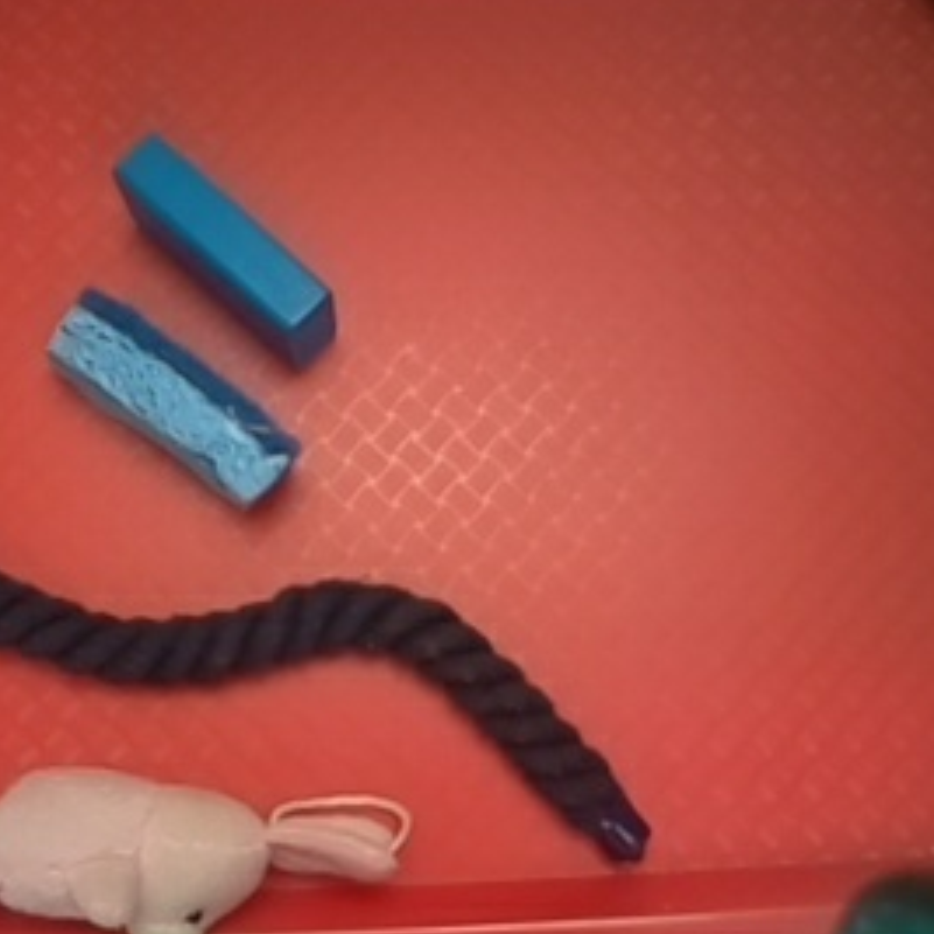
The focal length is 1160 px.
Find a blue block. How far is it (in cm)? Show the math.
Position in the image: (222, 243)
Edge pixels: (126, 156), (327, 345)
Apparent size = √((327 − 126)² + (345 − 156)²) = 276 px
Real size ≈ 6.8 cm
Distance = focal length × real size ÷ apparent size = 1160 × 6.8 ÷ 276 = 28.6 cm
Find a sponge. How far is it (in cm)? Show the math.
Position in the image: (173, 397)
Edge pixels: (64, 318), (282, 482)
Apparent size = √((282 − 64)² + (482 − 318)²) = 273 px
Real size ≈ 6.8 cm
Distance = focal length × real size ÷ apparent size = 1160 × 6.8 ÷ 273 = 28.9 cm
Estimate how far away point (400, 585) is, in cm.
29.4
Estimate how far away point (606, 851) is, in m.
0.288
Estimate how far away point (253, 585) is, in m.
0.294
